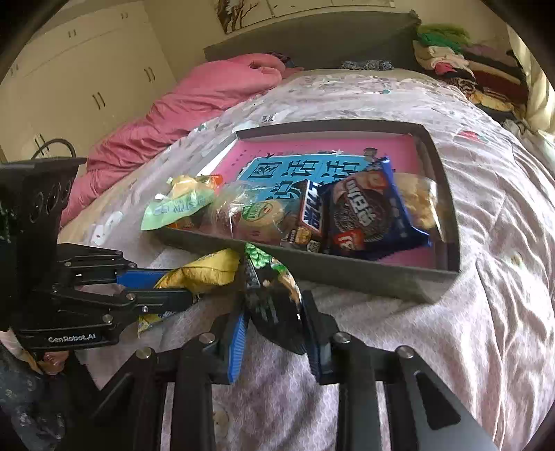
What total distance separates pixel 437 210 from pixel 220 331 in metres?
0.15

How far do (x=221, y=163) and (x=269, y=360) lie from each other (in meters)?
0.29

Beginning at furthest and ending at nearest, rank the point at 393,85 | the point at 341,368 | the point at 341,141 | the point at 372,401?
1. the point at 393,85
2. the point at 341,141
3. the point at 341,368
4. the point at 372,401

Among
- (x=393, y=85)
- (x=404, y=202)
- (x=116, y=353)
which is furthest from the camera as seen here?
(x=393, y=85)

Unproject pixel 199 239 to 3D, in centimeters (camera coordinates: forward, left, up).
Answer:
(17.0, 6.3, 0.2)

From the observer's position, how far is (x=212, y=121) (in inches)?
23.64

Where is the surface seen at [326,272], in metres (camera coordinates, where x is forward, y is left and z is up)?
(0.130, -0.032, -0.019)

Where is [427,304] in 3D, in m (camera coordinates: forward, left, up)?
(0.110, -0.100, -0.040)

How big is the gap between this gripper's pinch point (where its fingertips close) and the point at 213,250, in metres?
0.07

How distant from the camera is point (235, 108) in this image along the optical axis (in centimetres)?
65.1

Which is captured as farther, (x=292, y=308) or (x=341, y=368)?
(x=292, y=308)

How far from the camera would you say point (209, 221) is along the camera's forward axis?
0.20 metres

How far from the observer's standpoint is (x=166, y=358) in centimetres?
6.9

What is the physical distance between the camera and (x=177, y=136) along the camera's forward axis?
623 mm

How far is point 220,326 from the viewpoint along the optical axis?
0.291 feet

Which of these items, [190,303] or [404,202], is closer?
[404,202]

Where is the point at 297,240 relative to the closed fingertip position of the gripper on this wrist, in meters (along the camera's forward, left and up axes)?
(0.017, -0.014, 0.038)

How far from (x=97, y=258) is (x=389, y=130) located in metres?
0.36

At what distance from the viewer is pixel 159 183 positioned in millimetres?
358

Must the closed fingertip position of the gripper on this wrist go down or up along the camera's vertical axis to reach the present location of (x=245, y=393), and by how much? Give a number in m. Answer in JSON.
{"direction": "down", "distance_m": 0.060}

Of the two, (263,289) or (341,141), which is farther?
(341,141)

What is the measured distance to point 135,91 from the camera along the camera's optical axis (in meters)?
1.60

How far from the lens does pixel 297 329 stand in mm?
98

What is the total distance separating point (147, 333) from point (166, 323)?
0.085 feet

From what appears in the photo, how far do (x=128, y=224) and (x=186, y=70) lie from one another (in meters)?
2.82

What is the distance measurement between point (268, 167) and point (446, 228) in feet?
0.73

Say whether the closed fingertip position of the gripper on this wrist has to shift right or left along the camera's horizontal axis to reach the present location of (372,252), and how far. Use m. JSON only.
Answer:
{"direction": "right", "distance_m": 0.055}
